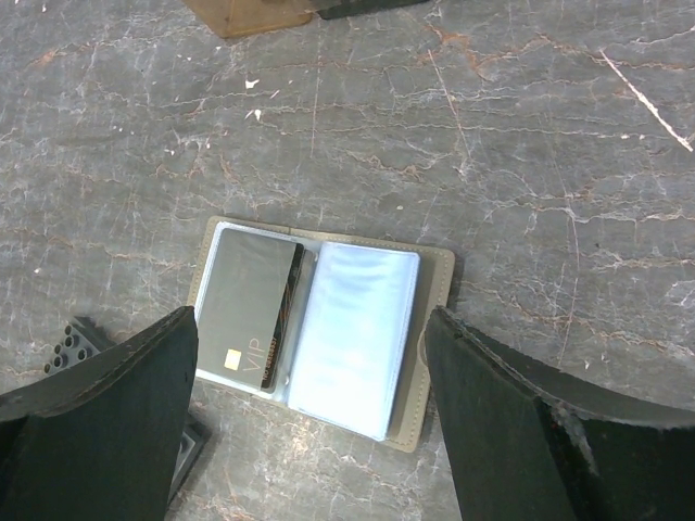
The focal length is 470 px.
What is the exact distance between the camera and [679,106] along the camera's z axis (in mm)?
233

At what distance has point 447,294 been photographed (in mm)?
250

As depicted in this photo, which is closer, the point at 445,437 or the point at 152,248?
the point at 445,437

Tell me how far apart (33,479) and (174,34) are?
1.222 feet

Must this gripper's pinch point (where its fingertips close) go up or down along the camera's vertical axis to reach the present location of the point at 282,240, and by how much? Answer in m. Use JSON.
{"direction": "up", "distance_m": 0.029}

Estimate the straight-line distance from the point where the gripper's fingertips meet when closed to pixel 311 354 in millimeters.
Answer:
111

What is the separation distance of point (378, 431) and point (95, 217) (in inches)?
10.53

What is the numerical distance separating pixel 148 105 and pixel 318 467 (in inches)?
11.30

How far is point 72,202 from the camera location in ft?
1.183

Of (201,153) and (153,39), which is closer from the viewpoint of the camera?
(201,153)

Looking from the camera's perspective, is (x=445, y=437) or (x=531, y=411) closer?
(x=531, y=411)

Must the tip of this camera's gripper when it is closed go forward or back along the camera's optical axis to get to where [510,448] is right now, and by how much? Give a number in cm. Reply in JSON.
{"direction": "back", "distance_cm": 6.2}

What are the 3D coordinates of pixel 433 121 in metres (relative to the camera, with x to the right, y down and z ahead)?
(0.049, -0.080, 0.272)

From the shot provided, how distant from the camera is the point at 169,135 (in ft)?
1.108

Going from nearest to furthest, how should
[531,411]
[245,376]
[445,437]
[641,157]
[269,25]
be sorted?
[531,411], [445,437], [641,157], [245,376], [269,25]

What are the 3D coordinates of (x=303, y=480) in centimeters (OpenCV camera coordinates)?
(-2.5, 12.2, 25.8)

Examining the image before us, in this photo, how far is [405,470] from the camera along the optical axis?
0.241 meters

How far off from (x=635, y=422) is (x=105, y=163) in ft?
1.261

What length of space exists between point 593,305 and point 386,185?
12.3 cm

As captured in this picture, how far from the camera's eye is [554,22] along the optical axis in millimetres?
260

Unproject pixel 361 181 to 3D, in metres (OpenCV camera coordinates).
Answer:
(0.007, -0.047, 0.280)

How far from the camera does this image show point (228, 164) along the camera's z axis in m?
0.315

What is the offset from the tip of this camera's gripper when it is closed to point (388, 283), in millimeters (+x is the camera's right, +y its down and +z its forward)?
(32, -5, 92)

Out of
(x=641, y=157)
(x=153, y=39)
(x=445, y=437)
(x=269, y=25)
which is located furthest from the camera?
(x=153, y=39)

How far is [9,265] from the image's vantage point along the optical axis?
0.372 meters

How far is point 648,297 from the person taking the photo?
222 millimetres

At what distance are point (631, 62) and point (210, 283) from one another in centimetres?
25.4
